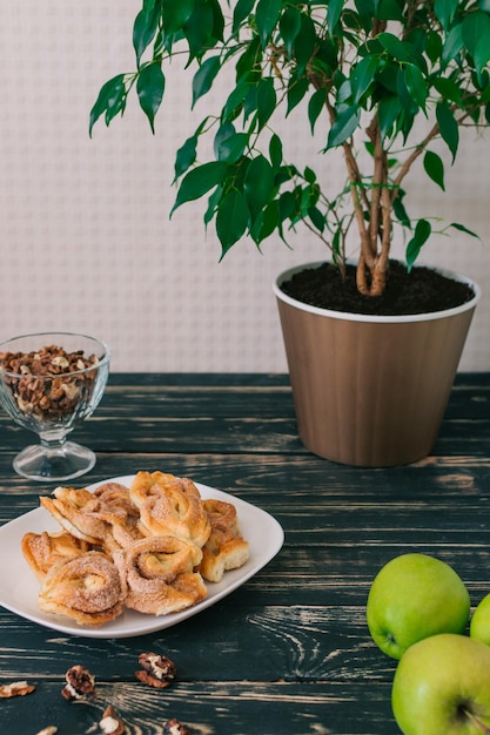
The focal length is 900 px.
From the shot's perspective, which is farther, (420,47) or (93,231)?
(93,231)

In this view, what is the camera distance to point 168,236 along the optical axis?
1517mm

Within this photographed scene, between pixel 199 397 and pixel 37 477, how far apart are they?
364 millimetres

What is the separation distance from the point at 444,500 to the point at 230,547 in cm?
34

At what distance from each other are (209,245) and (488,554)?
0.73 meters

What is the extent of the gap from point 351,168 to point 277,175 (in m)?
0.11

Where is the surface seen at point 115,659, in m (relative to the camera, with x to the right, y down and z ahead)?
(-0.12, 0.28, 0.86)

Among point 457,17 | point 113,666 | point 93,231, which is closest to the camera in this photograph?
point 113,666

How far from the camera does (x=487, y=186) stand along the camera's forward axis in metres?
1.47

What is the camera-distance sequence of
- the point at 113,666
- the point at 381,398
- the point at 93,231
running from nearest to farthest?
the point at 113,666
the point at 381,398
the point at 93,231

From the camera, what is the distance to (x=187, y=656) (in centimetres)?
86

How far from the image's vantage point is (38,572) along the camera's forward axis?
92 centimetres

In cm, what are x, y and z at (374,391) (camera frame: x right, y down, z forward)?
(17, 3, 119)

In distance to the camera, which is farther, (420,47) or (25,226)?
(25,226)

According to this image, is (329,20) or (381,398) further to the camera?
(381,398)

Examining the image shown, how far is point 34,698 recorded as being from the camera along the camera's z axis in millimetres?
811

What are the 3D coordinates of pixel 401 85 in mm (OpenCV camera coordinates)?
(155, -280, 889)

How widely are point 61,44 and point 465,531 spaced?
96 cm

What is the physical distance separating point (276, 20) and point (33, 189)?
2.41 ft

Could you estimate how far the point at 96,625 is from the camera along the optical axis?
86cm

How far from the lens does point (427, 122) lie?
4.68 ft

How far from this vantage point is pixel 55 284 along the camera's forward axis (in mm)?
1562

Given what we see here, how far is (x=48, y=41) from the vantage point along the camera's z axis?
1.41m
